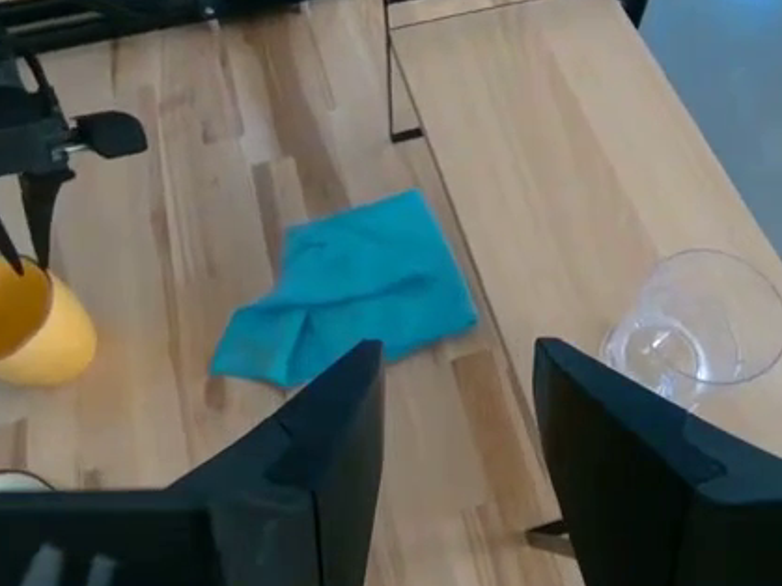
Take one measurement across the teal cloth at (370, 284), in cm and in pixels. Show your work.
Physical size ≈ 21.1 cm
Endpoints: (226, 330), (452, 259)
Size in pixels = √((452 − 226)² + (330 − 259)²) = 237 px
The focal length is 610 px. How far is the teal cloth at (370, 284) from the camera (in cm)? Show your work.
Distance = focal length × physical size / size in pixels = 610 × 21.1 / 237 = 54.3 cm
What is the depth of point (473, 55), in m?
0.491
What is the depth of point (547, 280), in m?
0.399
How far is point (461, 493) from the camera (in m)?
0.479
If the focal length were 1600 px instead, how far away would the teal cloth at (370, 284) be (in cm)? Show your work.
Distance = focal length × physical size / size in pixels = 1600 × 21.1 / 237 = 142.4 cm
